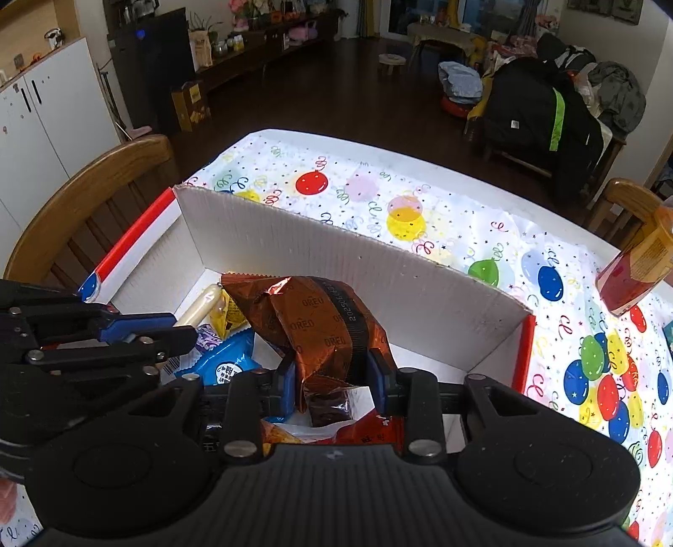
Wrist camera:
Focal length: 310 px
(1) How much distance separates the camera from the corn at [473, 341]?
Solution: corn not found
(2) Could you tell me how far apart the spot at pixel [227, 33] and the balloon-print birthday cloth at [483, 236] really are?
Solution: 2.961 metres
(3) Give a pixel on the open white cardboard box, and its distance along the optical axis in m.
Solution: [320, 257], 0.217 metres
